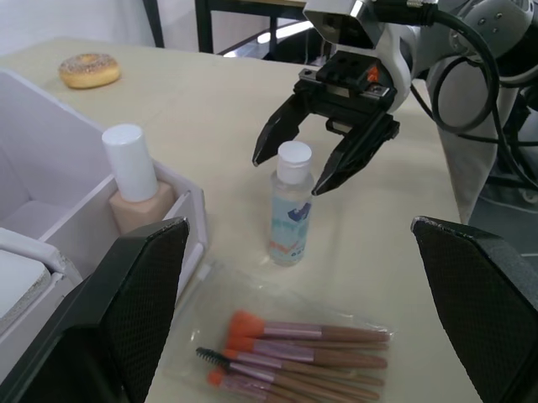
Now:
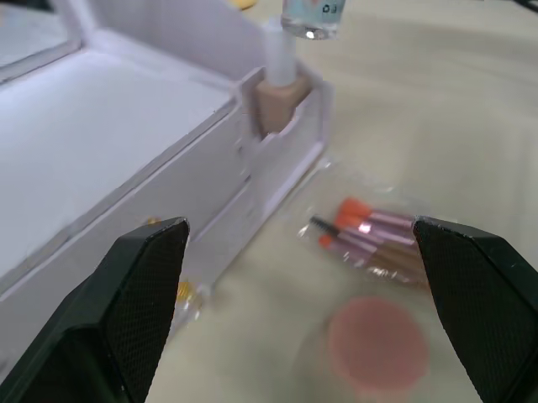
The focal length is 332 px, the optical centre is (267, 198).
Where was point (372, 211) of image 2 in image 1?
[265, 326]
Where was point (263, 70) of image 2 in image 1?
[115, 180]
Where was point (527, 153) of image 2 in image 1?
[400, 226]
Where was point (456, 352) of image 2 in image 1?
on the gripper
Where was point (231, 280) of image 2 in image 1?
out of view
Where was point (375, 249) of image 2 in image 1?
[273, 377]
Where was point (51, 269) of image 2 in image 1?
out of view
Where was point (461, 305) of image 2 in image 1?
on the gripper
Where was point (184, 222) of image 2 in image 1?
on the gripper
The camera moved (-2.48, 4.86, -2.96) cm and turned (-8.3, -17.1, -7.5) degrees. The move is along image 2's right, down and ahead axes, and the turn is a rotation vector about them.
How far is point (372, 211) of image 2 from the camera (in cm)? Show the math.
In image 1: (265, 326)
Lens distortion: small
Without the rotation = (265, 326) rotated by (8.3, 17.1, 7.5) degrees = (351, 282)
Shift in y = 282 - 211 = 71 px
Pixels from centre = 282 - 198 = 84 px
Depth = (focal length * move down - pixels from centre * move ahead) / shift = (332 * 4.86 - 84 * (-2.96)) / 71 = (1613.52 - (-248.64)) / 71 = 1862.16 / 71 = 26.2 cm
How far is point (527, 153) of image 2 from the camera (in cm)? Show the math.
In image 1: (400, 226)
Lens distortion: too large to triangulate
Depth by eye: about 29.7 cm
